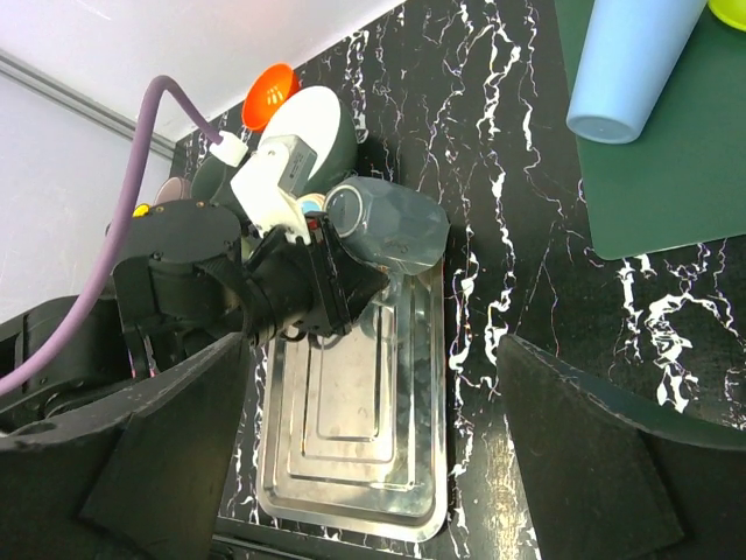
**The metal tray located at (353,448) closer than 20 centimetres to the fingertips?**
no

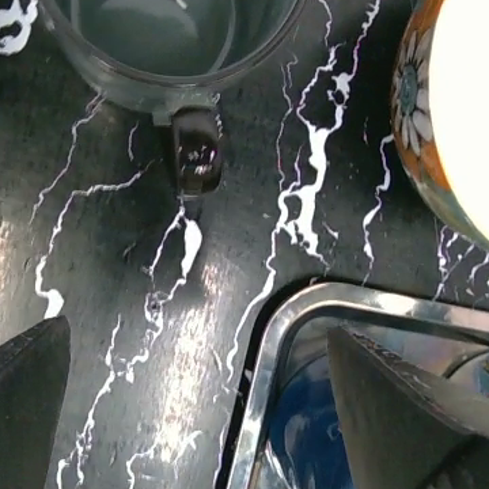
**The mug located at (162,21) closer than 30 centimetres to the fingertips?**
yes

